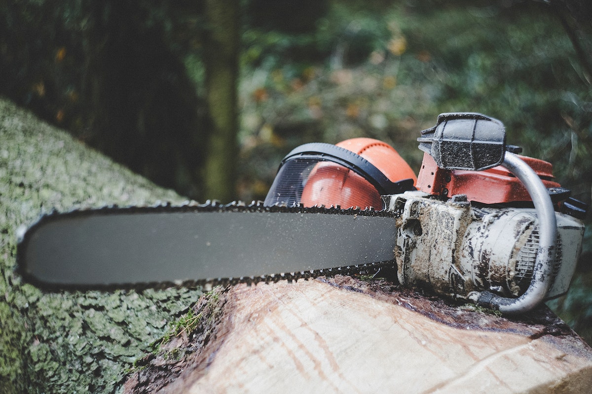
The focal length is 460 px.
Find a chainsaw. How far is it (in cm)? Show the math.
Pixel: (344, 224)
Edge pixels: (17, 249), (585, 208)
Size in pixels = √((585 − 17)² + (249 − 208)²) = 569 px
Real size ≈ 84.1 cm
Depth = focal length × real size ÷ size in pixels = 460 × 84.1 ÷ 569 = 68.0 cm
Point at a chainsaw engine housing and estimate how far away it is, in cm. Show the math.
Pixel: (476, 246)
Edge pixels: (397, 236), (575, 258)
Size in pixels = √((575 − 397)² + (258 − 236)²) = 179 px
Real size ≈ 27.2 cm
Depth = focal length × real size ÷ size in pixels = 460 × 27.2 ÷ 179 = 69.9 cm
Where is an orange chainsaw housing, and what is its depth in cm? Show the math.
Pixel: (482, 181)
Edge pixels: (418, 181), (559, 183)
Size in pixels = √((559 − 418)² + (183 − 181)²) = 141 px
Real size ≈ 22.7 cm
Depth = focal length × real size ÷ size in pixels = 460 × 22.7 ÷ 141 = 74.1 cm
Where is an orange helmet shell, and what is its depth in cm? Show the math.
Pixel: (351, 182)
Edge pixels: (302, 198), (401, 157)
Size in pixels = √((401 − 302)² + (198 − 157)²) = 107 px
Real size ≈ 19.7 cm
Depth = focal length × real size ÷ size in pixels = 460 × 19.7 ÷ 107 = 84.7 cm
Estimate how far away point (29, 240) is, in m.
0.51
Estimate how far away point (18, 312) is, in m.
0.75
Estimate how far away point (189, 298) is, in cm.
79.8
